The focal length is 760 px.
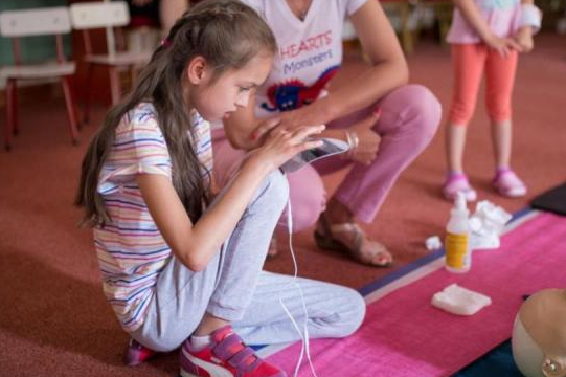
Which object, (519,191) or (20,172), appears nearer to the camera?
(519,191)

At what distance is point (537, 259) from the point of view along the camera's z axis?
204 cm

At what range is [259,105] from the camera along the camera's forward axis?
2007 mm

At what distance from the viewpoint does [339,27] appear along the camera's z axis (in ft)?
6.62

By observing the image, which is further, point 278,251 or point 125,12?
point 125,12

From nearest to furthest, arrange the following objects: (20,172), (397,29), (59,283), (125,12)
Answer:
(59,283), (20,172), (125,12), (397,29)

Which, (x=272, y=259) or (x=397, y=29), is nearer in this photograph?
(x=272, y=259)

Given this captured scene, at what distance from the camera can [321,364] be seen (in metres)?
1.59

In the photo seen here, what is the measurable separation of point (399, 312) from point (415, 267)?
0.28 metres

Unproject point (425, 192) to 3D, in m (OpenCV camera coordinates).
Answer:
(0.50, 0.01, 2.68)

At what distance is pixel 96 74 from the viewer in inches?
168

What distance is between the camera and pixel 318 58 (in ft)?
6.56

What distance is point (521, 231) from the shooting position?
87.6 inches

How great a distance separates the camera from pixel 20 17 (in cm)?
331

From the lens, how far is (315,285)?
1690 millimetres

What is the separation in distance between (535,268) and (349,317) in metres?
0.61

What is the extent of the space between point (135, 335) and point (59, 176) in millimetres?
1552

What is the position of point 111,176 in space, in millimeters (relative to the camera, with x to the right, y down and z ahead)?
(-313, -22, 1398)

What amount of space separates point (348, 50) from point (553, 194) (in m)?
3.37

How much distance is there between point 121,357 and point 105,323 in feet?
0.60

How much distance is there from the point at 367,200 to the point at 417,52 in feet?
12.1

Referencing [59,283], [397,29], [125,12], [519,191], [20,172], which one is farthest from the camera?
[397,29]

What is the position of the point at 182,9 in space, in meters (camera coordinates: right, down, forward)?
(-0.54, -0.96, 4.08)
